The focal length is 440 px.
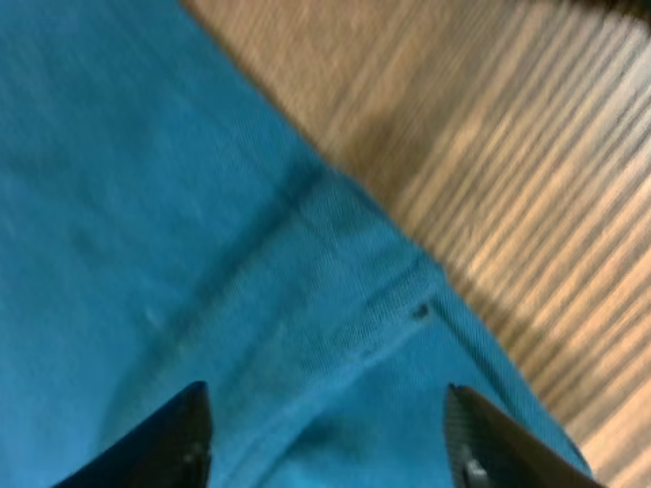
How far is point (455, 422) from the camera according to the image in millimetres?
89

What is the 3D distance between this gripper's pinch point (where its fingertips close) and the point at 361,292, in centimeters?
7.4

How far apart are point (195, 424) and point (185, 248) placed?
0.327 feet

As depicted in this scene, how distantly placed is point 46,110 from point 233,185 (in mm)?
76

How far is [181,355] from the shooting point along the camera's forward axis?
189mm

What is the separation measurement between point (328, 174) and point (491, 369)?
0.096 m

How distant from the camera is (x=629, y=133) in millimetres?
132

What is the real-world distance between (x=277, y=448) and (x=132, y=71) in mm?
164

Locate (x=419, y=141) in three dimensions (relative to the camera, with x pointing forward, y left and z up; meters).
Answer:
(0.144, -0.031, 0.034)

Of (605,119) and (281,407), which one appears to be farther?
(281,407)

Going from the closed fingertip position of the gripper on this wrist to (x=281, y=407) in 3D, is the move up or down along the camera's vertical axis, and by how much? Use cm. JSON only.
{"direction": "down", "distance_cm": 3.5}

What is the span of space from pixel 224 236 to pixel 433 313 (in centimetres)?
8.4

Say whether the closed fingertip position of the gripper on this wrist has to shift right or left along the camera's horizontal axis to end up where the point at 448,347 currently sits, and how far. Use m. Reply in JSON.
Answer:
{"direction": "right", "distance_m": 0.045}

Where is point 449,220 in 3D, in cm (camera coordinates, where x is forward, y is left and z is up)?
(15.1, -4.3, 0.8)

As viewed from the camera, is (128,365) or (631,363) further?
(128,365)

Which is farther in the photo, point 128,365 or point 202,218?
point 128,365

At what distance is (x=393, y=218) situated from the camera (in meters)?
0.154

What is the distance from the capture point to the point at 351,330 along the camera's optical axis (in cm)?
17.0

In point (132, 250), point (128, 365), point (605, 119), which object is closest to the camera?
point (605, 119)

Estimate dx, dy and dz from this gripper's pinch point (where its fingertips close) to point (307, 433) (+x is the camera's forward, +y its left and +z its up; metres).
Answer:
(0.099, 0.010, -0.049)

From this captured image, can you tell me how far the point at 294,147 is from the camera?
5.98 inches

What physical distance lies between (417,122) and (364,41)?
3.0 cm

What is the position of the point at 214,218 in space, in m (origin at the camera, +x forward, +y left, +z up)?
(0.166, 0.041, 0.009)

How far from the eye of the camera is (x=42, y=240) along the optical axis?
0.603 ft

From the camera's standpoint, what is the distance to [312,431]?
194mm

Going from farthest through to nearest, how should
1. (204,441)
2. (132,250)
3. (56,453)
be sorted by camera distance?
(56,453), (132,250), (204,441)

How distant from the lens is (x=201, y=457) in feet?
0.282
